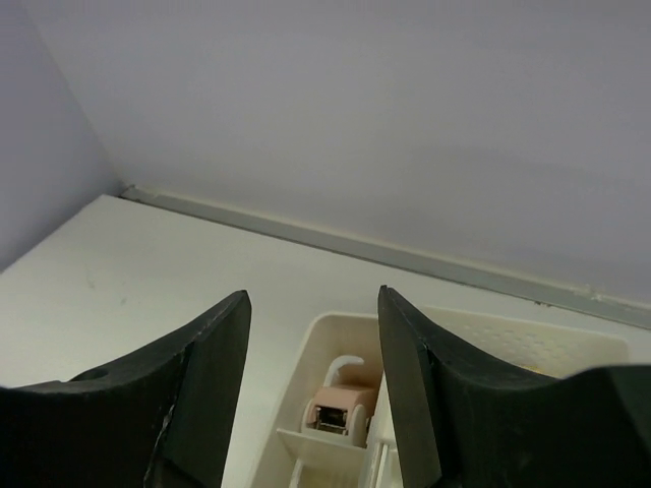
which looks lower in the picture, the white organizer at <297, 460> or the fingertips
the white organizer at <297, 460>
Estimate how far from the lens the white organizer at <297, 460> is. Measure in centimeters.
18.4
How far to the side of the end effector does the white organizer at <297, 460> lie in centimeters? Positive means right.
-0.9
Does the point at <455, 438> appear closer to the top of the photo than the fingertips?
no
